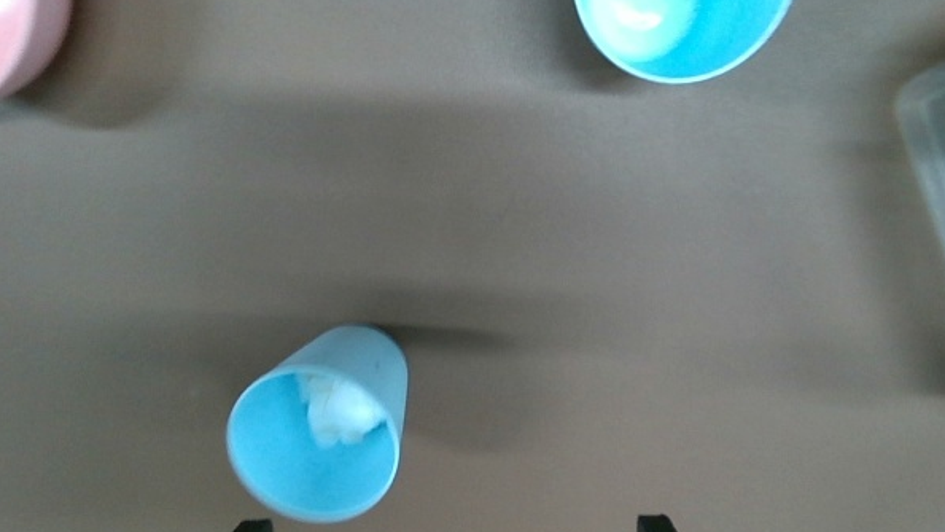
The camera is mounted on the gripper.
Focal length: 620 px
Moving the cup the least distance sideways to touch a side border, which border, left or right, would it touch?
left
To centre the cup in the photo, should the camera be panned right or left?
left
